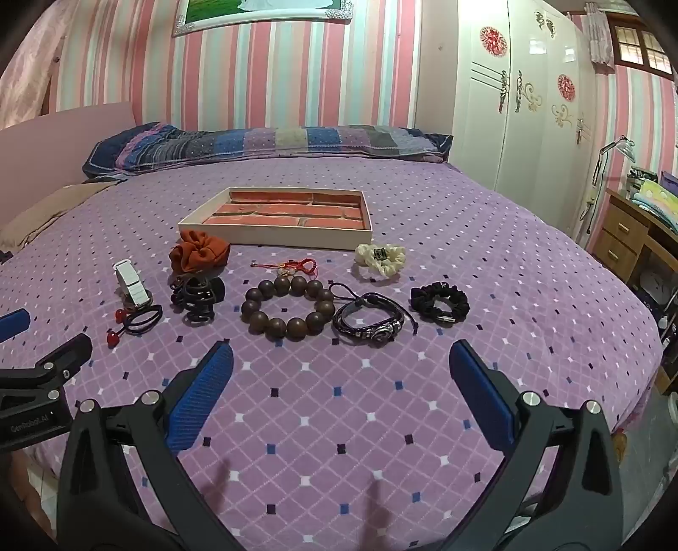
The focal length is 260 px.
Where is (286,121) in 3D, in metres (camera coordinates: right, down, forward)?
(-0.374, -1.071, 1.644)

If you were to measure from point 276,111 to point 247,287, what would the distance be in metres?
1.767

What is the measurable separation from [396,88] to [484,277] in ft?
6.064

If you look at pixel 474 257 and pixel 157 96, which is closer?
pixel 474 257

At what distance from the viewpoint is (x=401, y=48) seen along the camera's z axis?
1.392m

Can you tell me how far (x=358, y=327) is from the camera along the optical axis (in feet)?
0.835

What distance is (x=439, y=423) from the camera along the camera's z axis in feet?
0.579

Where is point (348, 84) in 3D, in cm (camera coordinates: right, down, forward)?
(6.8, -133.4, 154.0)

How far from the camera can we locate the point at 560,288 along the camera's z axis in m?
0.330

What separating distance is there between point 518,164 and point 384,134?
949mm

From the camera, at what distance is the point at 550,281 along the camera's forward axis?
1.138ft

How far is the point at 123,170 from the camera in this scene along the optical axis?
103.0 cm

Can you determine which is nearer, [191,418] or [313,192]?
[191,418]

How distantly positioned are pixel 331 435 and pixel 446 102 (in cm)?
167.9

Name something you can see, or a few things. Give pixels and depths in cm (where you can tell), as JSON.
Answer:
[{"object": "black scrunchie", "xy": [441, 303]}, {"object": "red cord charm", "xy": [288, 267]}, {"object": "white-rimmed tray", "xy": [271, 237], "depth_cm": 39.8}, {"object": "cream scrunchie", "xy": [379, 257]}, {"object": "brown bead bracelet", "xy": [288, 309]}, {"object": "black leather bracelet", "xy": [371, 324]}]

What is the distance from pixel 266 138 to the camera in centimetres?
116.6

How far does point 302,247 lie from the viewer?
1.334ft
